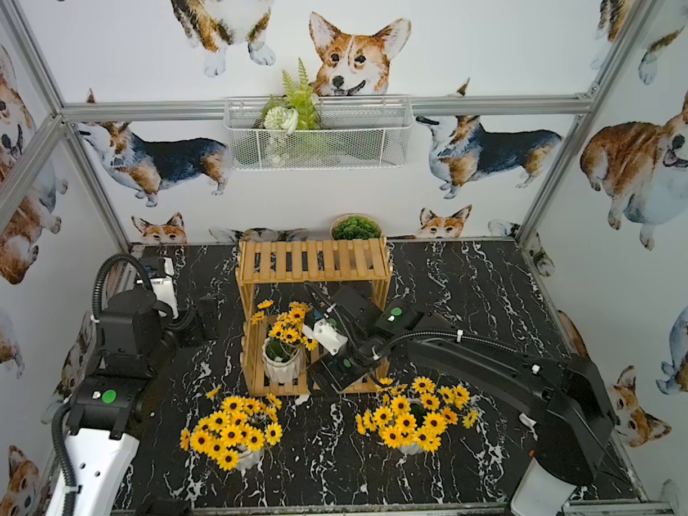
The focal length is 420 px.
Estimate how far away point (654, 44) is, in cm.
81.3
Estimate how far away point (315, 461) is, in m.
0.847
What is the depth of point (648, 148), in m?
0.835
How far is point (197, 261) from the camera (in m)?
1.207
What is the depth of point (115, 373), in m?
0.521
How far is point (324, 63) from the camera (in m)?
0.892
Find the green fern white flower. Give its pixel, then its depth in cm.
(291, 111), 83.1 cm
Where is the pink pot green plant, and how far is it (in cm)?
(349, 226), 111.2 cm
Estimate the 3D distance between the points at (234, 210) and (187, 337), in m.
0.625
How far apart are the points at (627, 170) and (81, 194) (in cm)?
126.5
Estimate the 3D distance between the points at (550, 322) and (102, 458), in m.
1.039
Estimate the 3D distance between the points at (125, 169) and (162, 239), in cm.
25.1
